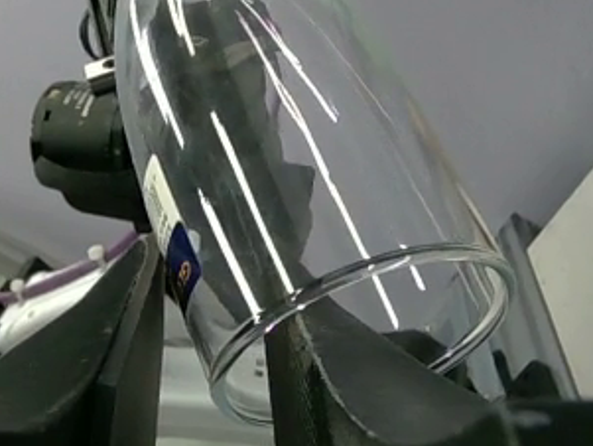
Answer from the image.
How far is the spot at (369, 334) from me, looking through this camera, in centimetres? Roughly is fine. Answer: 10 centimetres
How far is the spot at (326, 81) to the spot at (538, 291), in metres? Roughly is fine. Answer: 0.57 metres
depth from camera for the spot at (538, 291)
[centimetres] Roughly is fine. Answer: 67 centimetres
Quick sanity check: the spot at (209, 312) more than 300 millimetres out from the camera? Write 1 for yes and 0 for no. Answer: 0
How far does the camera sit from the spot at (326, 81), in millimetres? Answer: 139 millimetres
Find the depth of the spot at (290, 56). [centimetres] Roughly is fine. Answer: 14 centimetres
